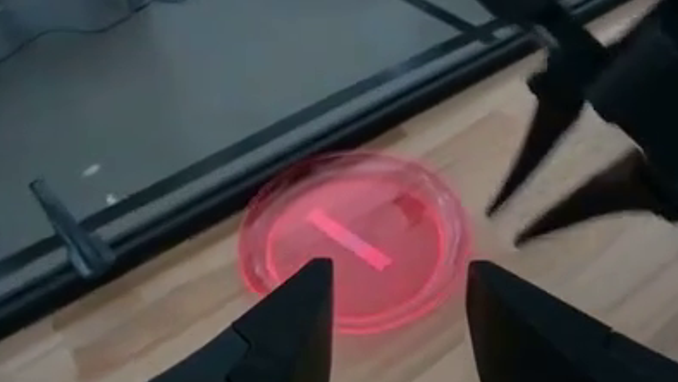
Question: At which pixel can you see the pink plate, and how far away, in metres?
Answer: (396, 284), 0.362 m

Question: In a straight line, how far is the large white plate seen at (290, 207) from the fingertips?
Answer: Not in the image

